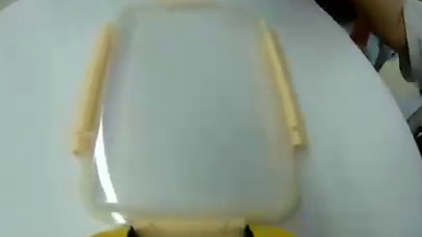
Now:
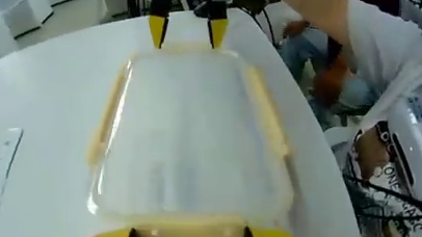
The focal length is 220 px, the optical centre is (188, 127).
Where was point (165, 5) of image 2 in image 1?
moved
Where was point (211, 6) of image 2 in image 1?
moved
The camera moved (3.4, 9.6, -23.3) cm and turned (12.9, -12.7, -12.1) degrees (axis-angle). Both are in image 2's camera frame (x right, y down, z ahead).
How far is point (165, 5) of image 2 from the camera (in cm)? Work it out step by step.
In image 1: it moved, so can't triangulate
Estimated depth ≈ 22.2 cm
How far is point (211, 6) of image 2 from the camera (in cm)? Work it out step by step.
In image 1: it moved, so can't triangulate
Estimated depth ≈ 22.2 cm
